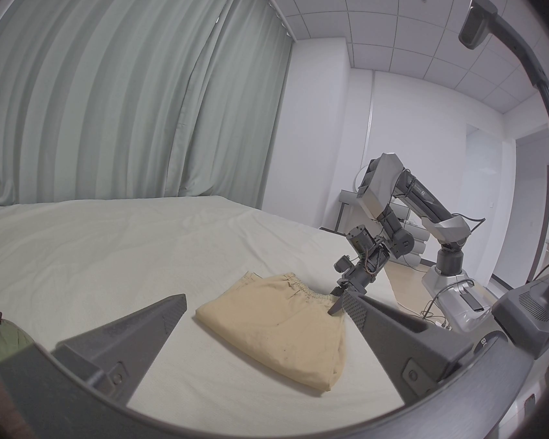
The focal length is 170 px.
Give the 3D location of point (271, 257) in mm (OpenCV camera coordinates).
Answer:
(-11, 135, 589)

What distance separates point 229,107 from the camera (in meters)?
1.33

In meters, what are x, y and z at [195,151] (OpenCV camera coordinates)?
(-0.640, -0.554, 1.219)

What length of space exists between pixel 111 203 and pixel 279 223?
1.04 m

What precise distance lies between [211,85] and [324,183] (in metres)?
1.68

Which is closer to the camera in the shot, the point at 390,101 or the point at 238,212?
the point at 238,212

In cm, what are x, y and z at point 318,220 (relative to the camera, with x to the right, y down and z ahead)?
(63.8, 2.1, 240.6)

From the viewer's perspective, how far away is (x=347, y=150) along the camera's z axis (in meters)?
2.44

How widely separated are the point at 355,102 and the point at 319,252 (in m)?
2.80

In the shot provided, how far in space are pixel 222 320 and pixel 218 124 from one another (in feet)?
4.92

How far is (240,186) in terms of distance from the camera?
189.4 centimetres

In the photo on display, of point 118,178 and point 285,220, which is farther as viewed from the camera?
point 285,220

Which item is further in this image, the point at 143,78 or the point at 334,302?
the point at 143,78

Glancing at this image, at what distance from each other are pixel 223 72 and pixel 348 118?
6.823ft

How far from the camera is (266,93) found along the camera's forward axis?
1.70 meters

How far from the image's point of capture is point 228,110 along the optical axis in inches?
52.40

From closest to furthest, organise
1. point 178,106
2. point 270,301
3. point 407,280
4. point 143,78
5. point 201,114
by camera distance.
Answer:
point 270,301, point 143,78, point 178,106, point 201,114, point 407,280

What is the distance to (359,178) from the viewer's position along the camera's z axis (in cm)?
242.2

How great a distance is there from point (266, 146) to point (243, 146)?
0.43m

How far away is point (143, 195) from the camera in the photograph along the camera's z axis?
97.6 centimetres

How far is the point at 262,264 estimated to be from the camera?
0.53m

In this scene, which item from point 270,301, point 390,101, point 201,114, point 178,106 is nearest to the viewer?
point 270,301

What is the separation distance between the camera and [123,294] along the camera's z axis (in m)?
0.24
